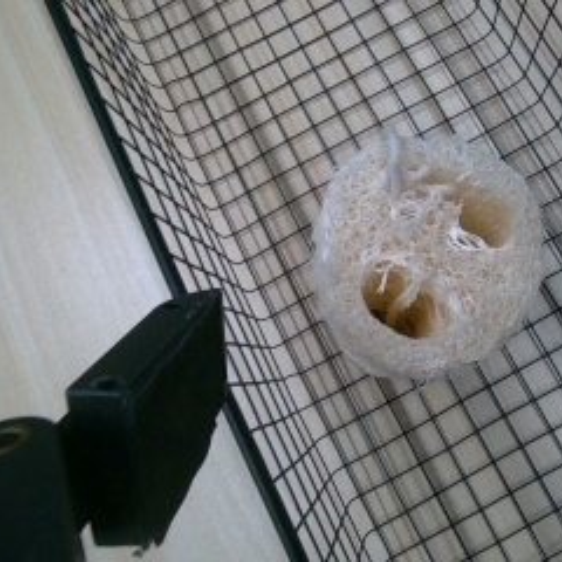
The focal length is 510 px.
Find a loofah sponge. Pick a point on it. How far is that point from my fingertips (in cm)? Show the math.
Where the fingertips would meet: pixel (400, 310), depth ~ 11.2 cm
Loofah sponge: pixel (427, 232), depth ~ 12.8 cm
Ahead = object depth - fingertip depth = 12.8 - 11.2 = 1.6 cm
Right of the fingertips ~ 0.8 cm
Down from the fingertips ~ -1.8 cm
Distance = sqrt(ahead**2 + right**2 + down**2) = sqrt(1.6**2 + 0.8**2 + (-1.8)**2) = 2.5 cm
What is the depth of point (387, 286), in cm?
13.0
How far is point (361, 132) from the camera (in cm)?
22.1
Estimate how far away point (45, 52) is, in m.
0.242
